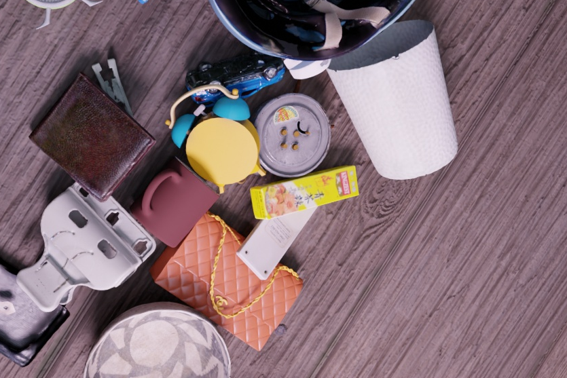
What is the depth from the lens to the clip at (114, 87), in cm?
73.3
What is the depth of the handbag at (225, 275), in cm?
79.1
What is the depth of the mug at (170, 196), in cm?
73.2
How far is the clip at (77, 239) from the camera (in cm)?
72.0
